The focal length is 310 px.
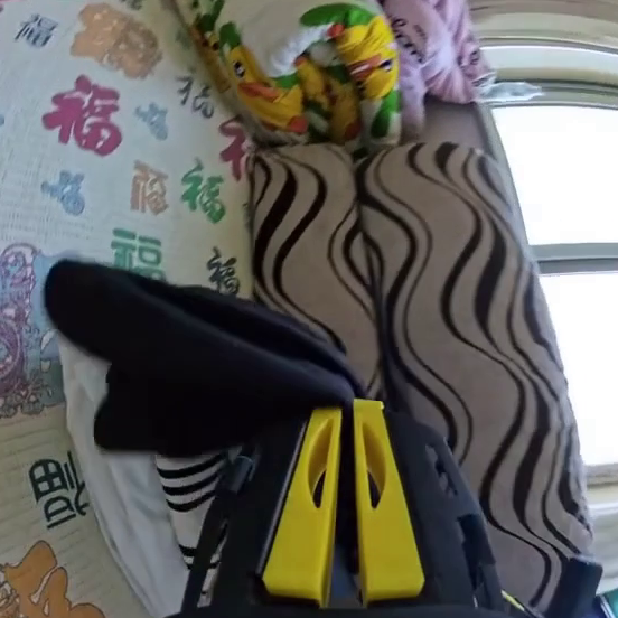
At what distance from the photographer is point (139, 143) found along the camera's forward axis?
43.8 cm

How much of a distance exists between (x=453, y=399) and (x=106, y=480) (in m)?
0.52

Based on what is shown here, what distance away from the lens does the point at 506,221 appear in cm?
58.1

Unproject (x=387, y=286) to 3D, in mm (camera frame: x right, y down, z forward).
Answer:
(149, -47, 596)

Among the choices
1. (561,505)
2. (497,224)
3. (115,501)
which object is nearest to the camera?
(115,501)

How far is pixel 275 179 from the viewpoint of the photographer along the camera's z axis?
0.68m

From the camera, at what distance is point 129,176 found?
41.3 centimetres

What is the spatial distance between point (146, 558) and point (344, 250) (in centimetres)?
58.9

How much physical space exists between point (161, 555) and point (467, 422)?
0.50m

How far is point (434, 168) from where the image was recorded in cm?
63.4

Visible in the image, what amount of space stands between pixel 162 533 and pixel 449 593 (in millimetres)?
310

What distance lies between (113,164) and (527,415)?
2.509 feet

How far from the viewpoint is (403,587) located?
0.04 metres

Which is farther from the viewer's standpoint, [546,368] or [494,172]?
[494,172]

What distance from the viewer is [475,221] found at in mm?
577

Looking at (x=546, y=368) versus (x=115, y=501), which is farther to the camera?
(x=546, y=368)

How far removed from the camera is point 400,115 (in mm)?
755

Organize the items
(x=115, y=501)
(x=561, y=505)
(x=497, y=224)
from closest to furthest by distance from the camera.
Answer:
(x=115, y=501) < (x=561, y=505) < (x=497, y=224)

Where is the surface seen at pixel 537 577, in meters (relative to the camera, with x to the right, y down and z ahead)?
(0.443, 0.489, 0.343)

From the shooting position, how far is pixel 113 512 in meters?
0.23

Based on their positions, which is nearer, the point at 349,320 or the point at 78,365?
the point at 78,365

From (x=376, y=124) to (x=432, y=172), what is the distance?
0.769ft

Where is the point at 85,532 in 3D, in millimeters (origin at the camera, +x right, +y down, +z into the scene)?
(-256, 216, 234)
